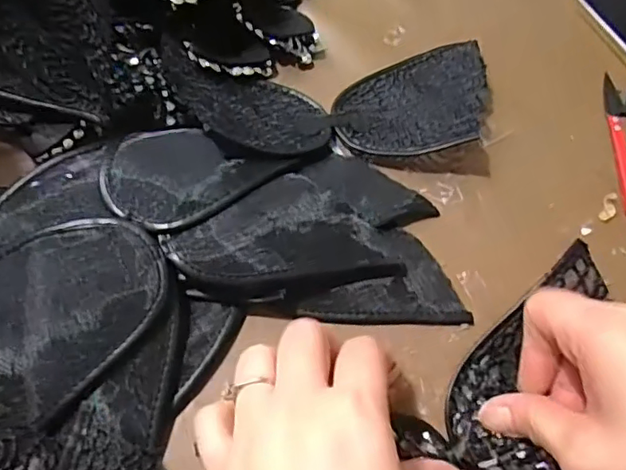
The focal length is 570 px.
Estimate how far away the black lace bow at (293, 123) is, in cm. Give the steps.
Endpoints: (174, 94), (489, 98)
True size ≈ 18.9 cm
Size in pixels = √((489 - 174)² + (98 - 94)²) = 315 px
Depth = focal length × true size / size in pixels = 570 × 18.9 / 315 = 34.2 cm
